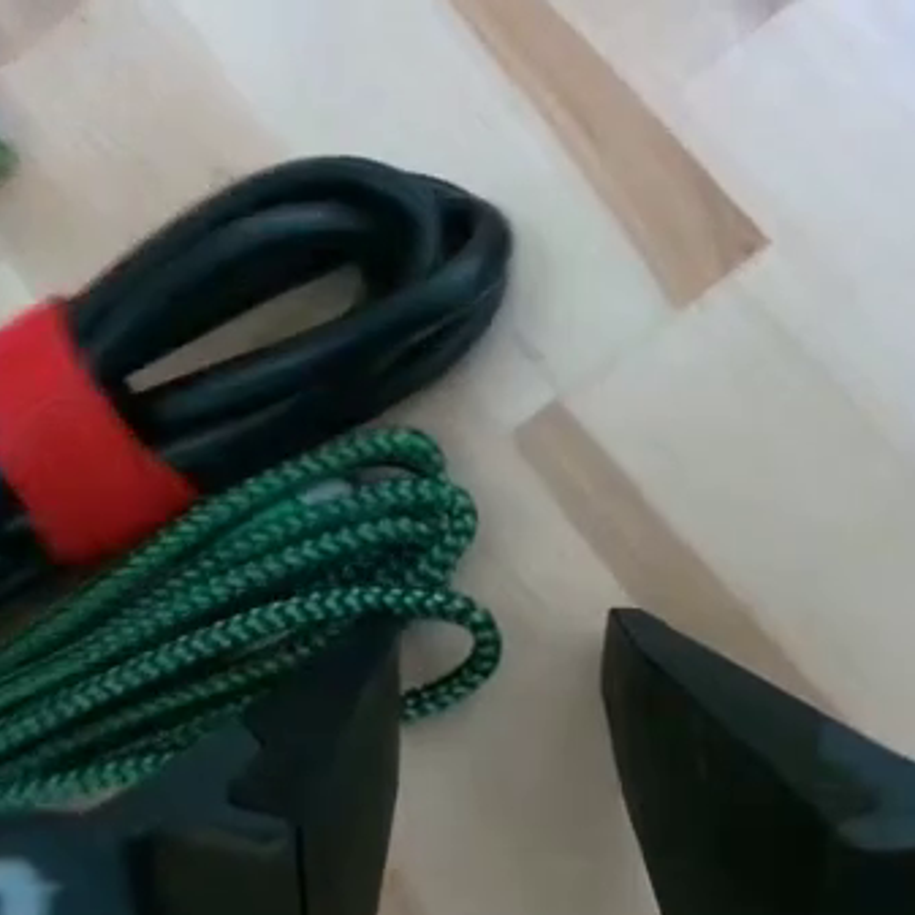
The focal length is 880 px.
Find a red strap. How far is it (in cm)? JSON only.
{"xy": [96, 487], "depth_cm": 10.0}
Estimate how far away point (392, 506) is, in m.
0.106
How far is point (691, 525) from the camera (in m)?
0.110
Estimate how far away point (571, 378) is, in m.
0.116
